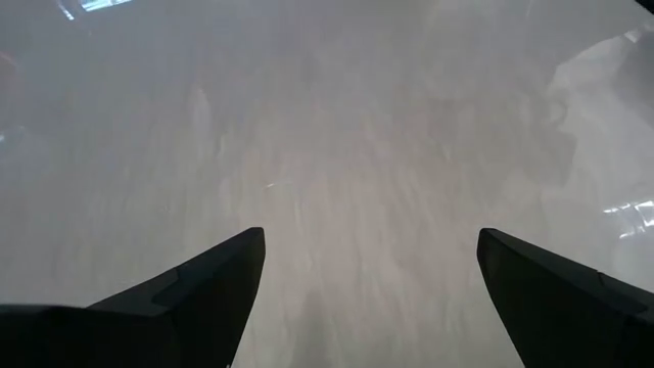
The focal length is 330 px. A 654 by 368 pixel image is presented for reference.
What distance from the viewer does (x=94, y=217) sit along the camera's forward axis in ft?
0.584

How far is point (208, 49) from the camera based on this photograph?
9.33 inches

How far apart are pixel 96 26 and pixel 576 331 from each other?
14.30 inches

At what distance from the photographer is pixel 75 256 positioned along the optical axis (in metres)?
0.168

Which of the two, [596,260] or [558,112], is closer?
[596,260]

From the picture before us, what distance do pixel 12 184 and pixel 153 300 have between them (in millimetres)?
210

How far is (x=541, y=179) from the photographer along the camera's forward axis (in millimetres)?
152

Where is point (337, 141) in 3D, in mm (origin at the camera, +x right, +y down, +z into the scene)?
(4, -25, 180)

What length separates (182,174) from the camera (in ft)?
0.603

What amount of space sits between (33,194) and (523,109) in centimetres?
28.1

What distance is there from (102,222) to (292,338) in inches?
4.82

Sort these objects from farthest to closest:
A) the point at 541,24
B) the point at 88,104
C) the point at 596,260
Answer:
the point at 88,104, the point at 541,24, the point at 596,260

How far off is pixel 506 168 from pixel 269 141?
12.3cm

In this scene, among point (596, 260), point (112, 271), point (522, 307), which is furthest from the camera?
point (112, 271)

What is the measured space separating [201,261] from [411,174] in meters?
0.112

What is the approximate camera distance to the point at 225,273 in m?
0.080

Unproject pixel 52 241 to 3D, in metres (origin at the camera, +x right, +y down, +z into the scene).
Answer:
(-0.147, 0.029, 0.174)

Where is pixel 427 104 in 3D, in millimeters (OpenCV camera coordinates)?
(54, -46, 184)

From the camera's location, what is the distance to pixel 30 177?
7.86 inches

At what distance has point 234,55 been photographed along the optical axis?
22.9 cm

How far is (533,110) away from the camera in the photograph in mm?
172

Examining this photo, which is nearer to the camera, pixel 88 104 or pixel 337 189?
pixel 337 189
